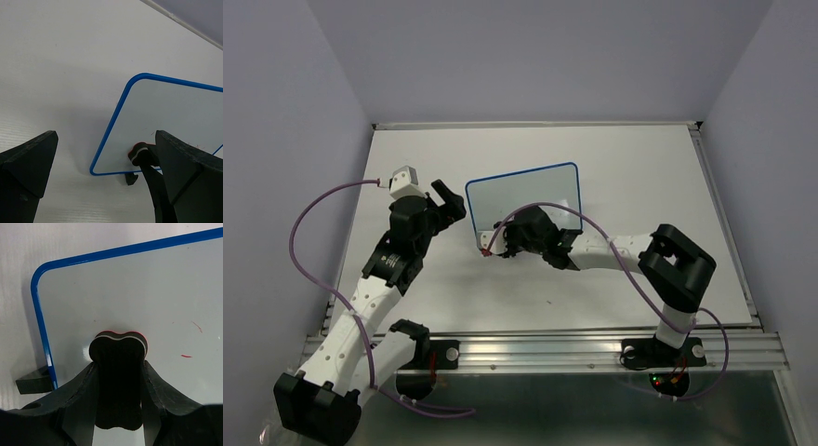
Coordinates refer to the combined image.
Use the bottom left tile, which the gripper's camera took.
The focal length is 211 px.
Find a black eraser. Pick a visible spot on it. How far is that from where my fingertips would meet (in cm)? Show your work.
Where the fingertips would meet: at (119, 365), depth ≈ 14.9 cm
Black eraser: at (118, 384), depth ≈ 14.1 cm
Ahead = object depth - fingertip depth = 14.1 - 14.9 = -0.8 cm
Right of the fingertips ≈ -0.1 cm
Down from the fingertips ≈ 1.2 cm
Distance = √(ahead² + right² + down²) = √((-0.8)² + (-0.1)² + 1.2²) = 1.4 cm
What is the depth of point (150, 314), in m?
0.150
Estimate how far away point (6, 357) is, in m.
0.168
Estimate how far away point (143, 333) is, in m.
0.155
